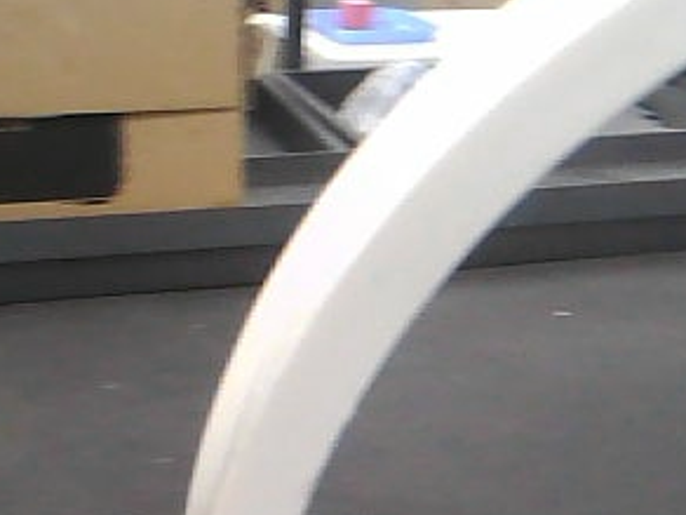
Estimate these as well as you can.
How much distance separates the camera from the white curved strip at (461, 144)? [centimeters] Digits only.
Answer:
8.5
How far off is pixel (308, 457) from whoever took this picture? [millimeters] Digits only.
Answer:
87
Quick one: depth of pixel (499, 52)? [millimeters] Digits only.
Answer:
88
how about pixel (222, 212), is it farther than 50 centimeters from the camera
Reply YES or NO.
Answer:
YES
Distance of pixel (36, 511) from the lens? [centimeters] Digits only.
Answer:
68.5
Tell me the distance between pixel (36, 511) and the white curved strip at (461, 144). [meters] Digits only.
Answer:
0.651
